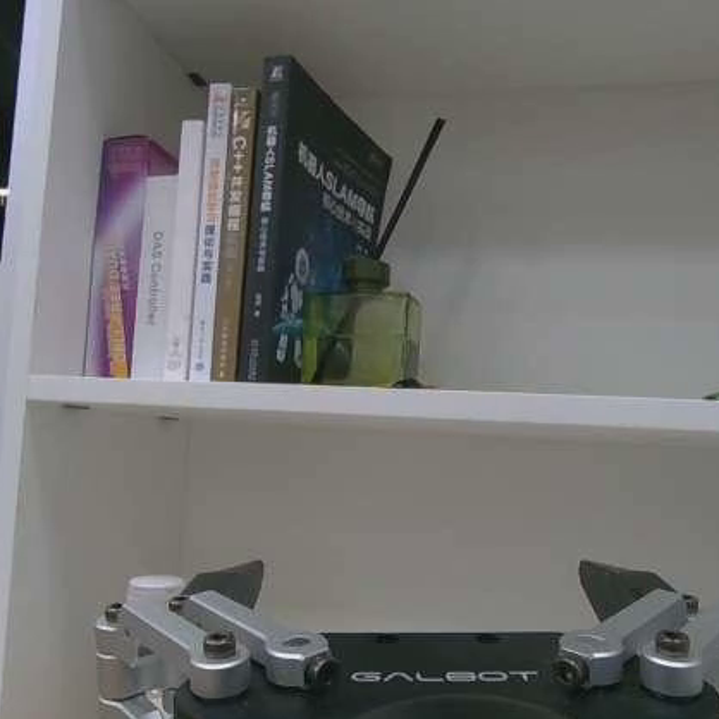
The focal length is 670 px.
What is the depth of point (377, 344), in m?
0.532
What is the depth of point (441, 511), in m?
0.639
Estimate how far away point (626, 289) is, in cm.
61.7
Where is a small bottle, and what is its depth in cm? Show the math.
Pixel: (363, 327)
Endpoints: (305, 319), (420, 323)
Size in the image = sqrt((420 - 305)^2 + (323 - 319)^2) = 115 px
Actual size: about 9.4 cm
Depth = focal length * actual size / size in the image = 670 * 9.4 / 115 = 54.8 cm
